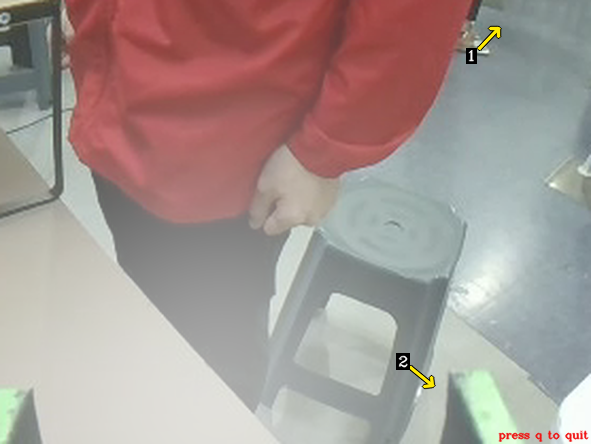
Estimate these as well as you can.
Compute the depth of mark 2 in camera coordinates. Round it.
Around 160cm.
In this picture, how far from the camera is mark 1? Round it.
Around 341cm.
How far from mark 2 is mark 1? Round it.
Around 229cm.
